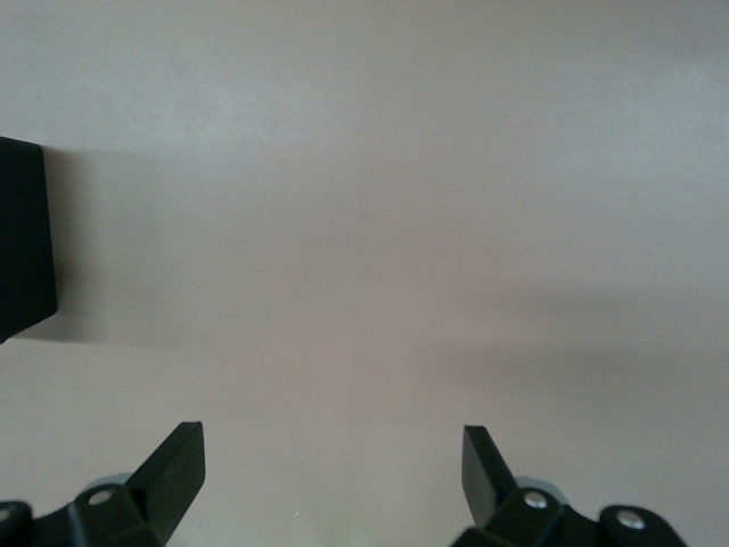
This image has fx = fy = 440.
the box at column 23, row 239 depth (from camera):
52.7 cm
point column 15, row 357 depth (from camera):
61.3 cm
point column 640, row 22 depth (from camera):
47.8 cm
